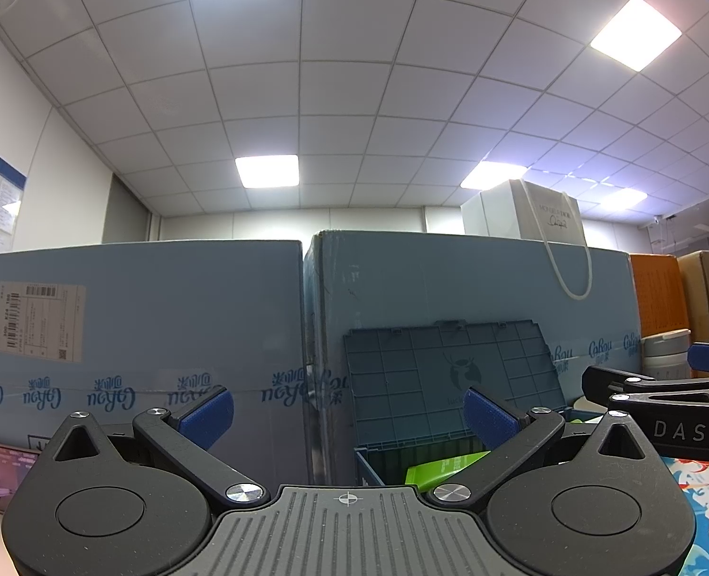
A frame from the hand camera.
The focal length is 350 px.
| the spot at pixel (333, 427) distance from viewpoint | 0.28 metres |
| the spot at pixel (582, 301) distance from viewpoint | 0.38 metres |
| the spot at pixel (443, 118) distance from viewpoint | 2.63 metres |
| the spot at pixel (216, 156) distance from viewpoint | 2.93 metres |
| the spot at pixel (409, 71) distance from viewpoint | 2.07 metres |
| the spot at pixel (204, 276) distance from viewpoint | 0.31 metres |
